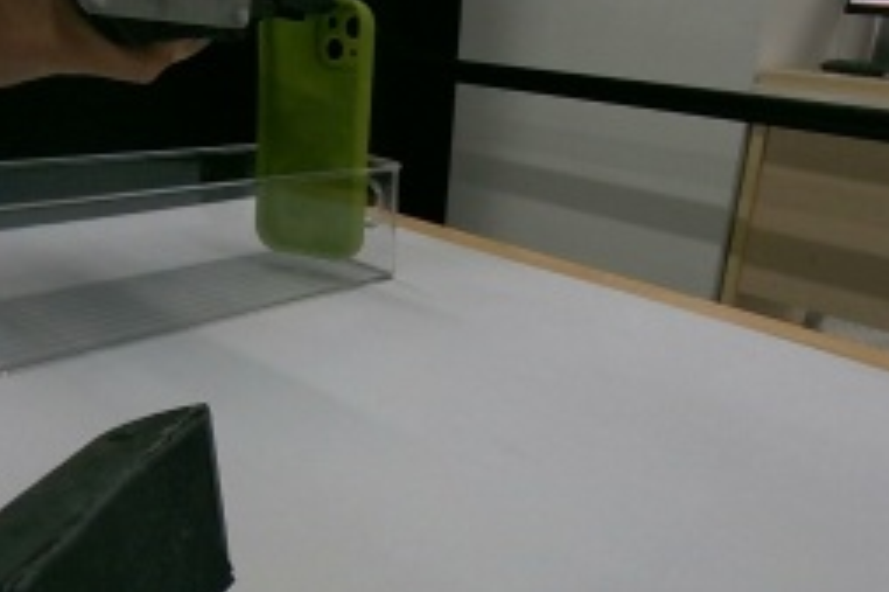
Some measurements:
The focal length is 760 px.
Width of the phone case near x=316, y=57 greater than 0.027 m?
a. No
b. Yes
b
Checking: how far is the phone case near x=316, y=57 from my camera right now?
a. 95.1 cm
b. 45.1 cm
b
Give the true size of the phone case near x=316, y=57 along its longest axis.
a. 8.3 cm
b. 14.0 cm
b
